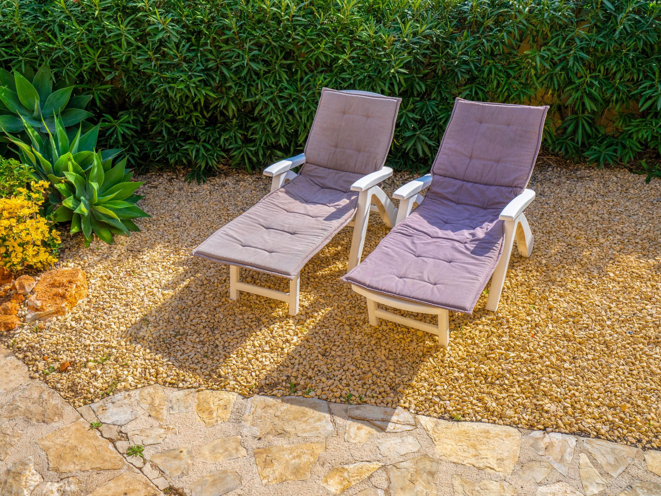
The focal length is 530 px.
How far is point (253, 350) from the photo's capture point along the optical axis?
3061 mm

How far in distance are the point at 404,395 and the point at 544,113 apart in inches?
82.9

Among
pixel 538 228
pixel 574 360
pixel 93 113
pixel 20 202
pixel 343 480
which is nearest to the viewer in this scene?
pixel 343 480

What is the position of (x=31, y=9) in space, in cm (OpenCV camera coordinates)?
(-259, -207, 458)

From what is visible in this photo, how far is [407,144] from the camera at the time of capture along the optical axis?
191 inches

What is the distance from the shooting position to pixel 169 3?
14.9ft

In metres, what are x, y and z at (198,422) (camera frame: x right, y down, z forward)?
(-0.65, 0.87, 2.62)

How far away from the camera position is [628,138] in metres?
4.91

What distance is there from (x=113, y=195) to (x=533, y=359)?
3.05m

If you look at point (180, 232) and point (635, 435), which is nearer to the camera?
point (635, 435)

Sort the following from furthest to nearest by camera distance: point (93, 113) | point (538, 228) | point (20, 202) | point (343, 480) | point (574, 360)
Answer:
point (93, 113) → point (538, 228) → point (20, 202) → point (574, 360) → point (343, 480)

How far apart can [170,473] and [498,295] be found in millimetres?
2099

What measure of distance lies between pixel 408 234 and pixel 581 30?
2.75 meters

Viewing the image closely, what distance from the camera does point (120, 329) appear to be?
3.20m

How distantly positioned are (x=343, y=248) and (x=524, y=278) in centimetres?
130

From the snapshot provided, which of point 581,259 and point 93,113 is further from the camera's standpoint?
point 93,113

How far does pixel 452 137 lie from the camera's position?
3793 mm

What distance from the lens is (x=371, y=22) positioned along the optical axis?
4508 millimetres

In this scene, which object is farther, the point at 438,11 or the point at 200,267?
the point at 438,11

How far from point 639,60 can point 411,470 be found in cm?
407

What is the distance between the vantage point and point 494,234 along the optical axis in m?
3.27

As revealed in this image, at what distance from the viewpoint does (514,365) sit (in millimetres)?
2916

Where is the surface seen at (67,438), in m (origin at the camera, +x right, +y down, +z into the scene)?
(-1.26, 0.91, 2.54)
